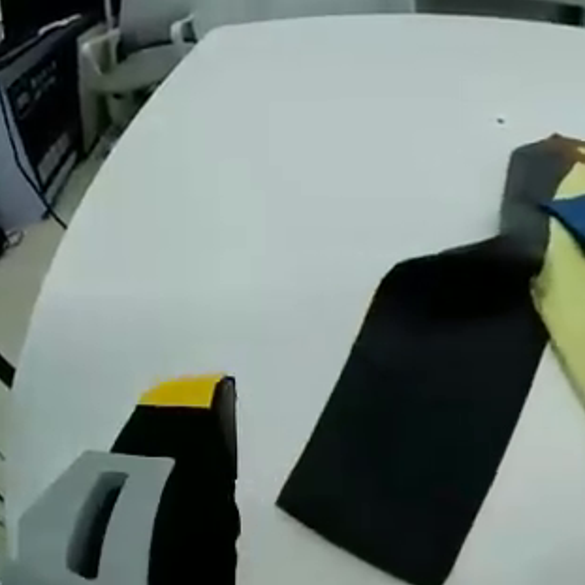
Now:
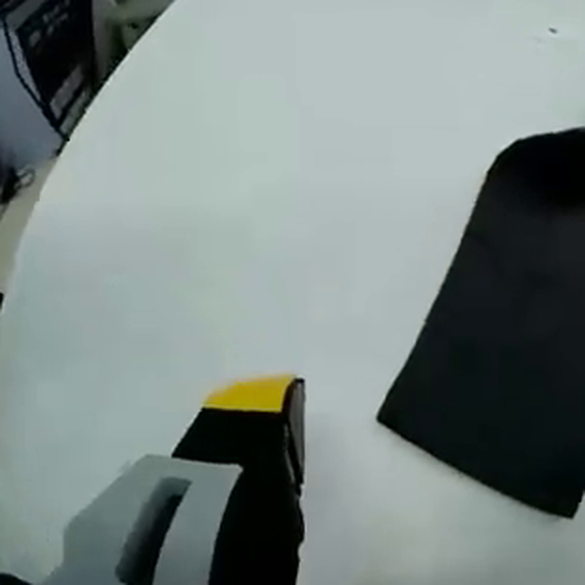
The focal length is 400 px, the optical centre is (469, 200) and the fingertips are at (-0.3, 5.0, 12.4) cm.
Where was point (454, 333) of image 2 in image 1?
[345, 430]
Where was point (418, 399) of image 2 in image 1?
[313, 488]
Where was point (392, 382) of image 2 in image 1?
[291, 471]
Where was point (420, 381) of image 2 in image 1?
[315, 472]
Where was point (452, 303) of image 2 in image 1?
[342, 404]
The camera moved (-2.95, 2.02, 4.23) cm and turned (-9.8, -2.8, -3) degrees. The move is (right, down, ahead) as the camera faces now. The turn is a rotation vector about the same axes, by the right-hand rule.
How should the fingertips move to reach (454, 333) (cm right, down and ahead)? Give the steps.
Match in image 1: (345, 430)
Lens distortion: too large to triangulate
Depth by eye ≈ 16.8 cm
Right of the camera ≈ -0.7 cm
Down from the camera ≈ 5.8 cm
From the fingertips = (right, down, depth) − fingertips = (-0.7, 5.8, 16.8) − (-0.3, 5.0, 12.4) = (-0.4, 0.8, 4.4) cm
Between the fingers? no
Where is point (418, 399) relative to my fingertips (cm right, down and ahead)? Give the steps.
Match in image 1: (313, 488)
Lens distortion: too large to triangulate
Depth by eye ≈ 14.5 cm
Right of the camera ≈ -2.0 cm
Down from the camera ≈ 8.0 cm
From the fingertips = (right, down, depth) − fingertips = (-2.0, 8.0, 14.5) − (-0.3, 5.0, 12.4) = (-1.7, 3.0, 2.1) cm
Between the fingers? no
